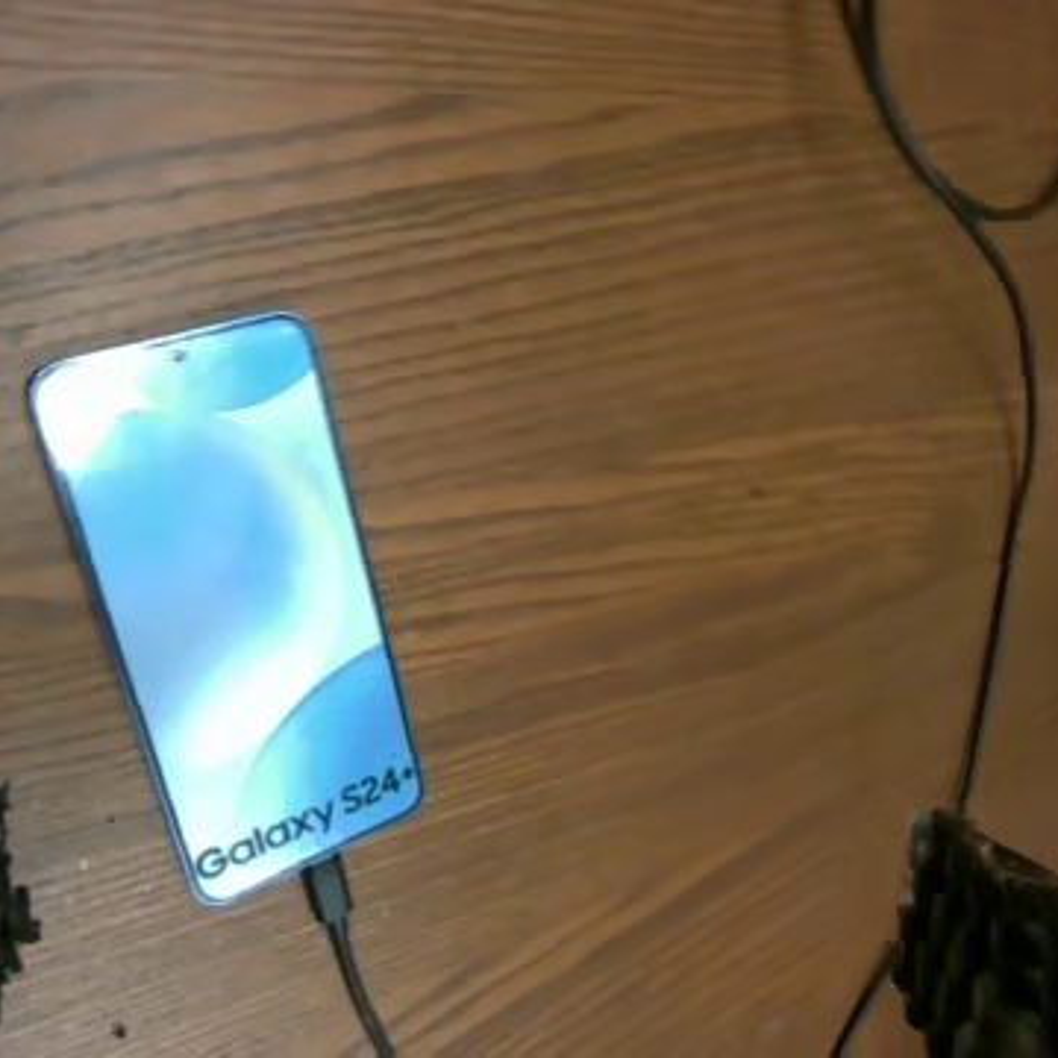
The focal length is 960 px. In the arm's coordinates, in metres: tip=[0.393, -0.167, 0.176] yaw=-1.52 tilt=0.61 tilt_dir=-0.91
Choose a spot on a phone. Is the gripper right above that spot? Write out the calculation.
Phone: at (183, 421)
Spot straight below the gripper: (125, 584)
Error right in the picture ~ 0.016 m
Error up in the picture ~ 0.042 m
Picture right, in the arm's axes = (cos(yaw), sin(yaw)) = (cos(-1.52), sin(-1.52)) = (0.051, -0.999)
Picture up, in the arm's axes = (-sin(yaw), cos(yaw)) = (0.999, 0.051)
Move = error right * picture right + error up * picture up = 0.016 * (0.051, -0.999) + 0.042 * (0.999, 0.051) = (0.043, -0.014) m
Target = tip + move = (0.393, -0.167) + (0.043, -0.014) = (0.436, -0.181) m
Distance to move = sqrt(0.043**2 + (-0.014)**2) = 0.045 m
Lined up (within 0.02 m)? 0.045 >= 0.02, so no
